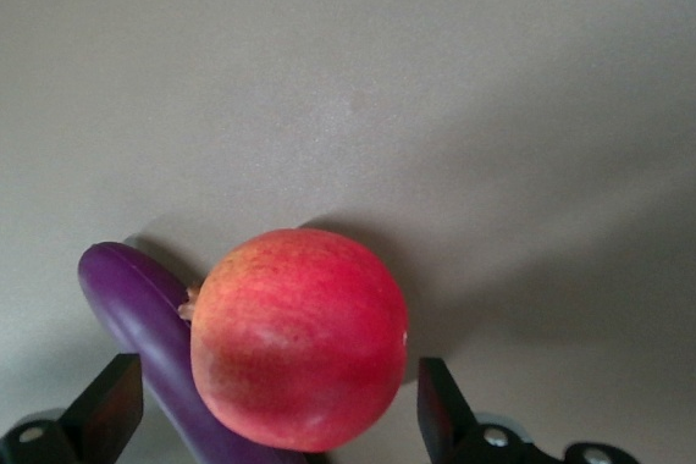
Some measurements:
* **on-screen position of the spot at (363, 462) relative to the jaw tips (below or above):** below
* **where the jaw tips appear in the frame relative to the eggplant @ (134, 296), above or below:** below
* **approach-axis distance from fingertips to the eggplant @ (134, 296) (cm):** 4
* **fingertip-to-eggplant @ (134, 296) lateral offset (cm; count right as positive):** -7
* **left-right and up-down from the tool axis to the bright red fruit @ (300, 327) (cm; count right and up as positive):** [1, 2]
